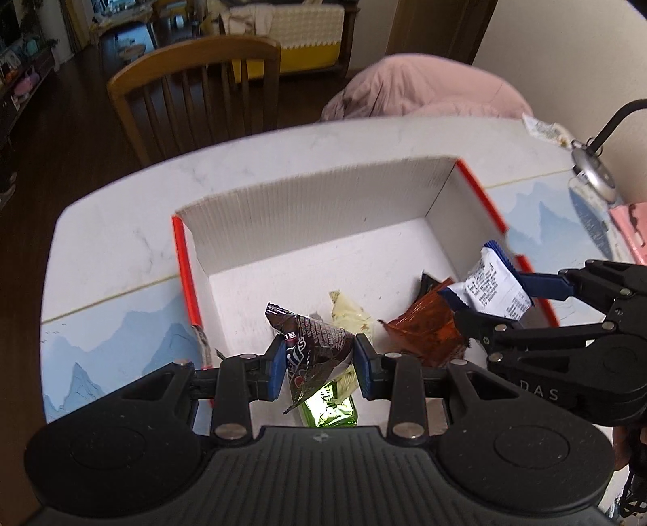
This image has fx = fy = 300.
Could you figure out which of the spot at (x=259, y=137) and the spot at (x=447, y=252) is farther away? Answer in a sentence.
Of the two, the spot at (x=259, y=137) and the spot at (x=447, y=252), the farther is the spot at (x=259, y=137).
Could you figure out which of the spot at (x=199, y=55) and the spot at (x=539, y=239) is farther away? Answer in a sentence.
Of the two, the spot at (x=199, y=55) and the spot at (x=539, y=239), the farther is the spot at (x=199, y=55).
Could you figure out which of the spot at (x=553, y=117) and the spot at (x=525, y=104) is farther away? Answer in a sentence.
Of the two, the spot at (x=553, y=117) and the spot at (x=525, y=104), the farther is the spot at (x=553, y=117).
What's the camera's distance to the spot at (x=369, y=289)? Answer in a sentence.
The spot at (x=369, y=289) has a depth from the camera of 0.320 m.
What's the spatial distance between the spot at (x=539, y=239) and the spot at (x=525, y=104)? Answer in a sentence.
From the spot at (x=539, y=239) to the spot at (x=525, y=104) it is 0.485 m.
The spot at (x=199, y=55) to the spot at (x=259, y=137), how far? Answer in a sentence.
The actual distance between the spot at (x=199, y=55) and the spot at (x=259, y=137) is close to 0.425 m.
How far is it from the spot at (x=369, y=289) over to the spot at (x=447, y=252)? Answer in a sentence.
Between the spot at (x=369, y=289) and the spot at (x=447, y=252), the distance is 0.113 m.
